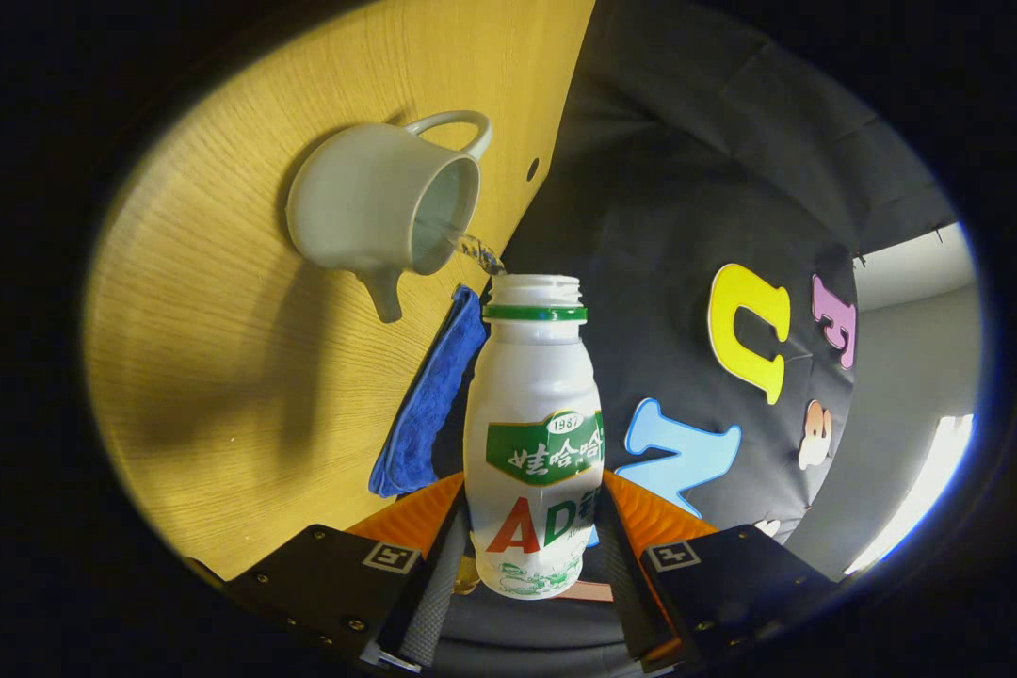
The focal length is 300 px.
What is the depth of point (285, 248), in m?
0.087
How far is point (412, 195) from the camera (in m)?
0.066
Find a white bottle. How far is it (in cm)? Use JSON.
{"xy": [534, 417], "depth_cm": 9.3}
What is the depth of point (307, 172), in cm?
6.0
